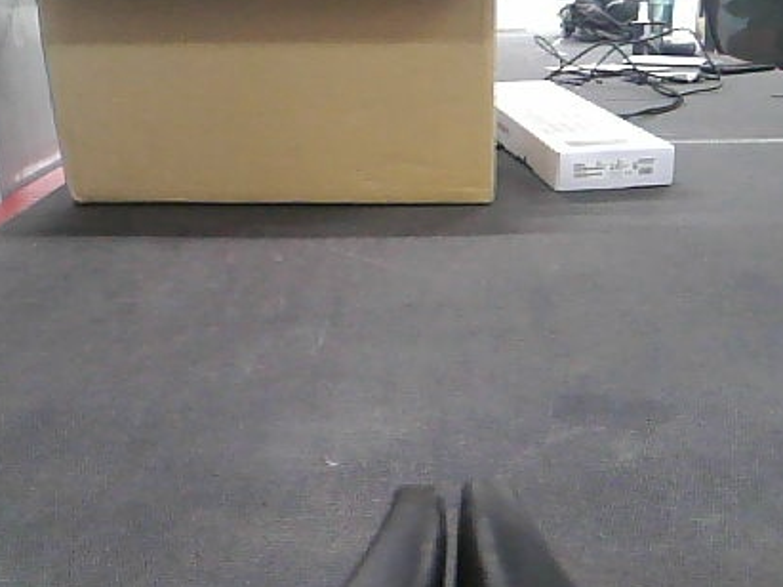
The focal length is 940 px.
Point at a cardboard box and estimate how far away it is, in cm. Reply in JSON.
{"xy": [218, 80], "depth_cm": 94.5}
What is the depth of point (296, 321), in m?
0.69
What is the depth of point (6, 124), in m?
1.11
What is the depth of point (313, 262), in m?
0.82
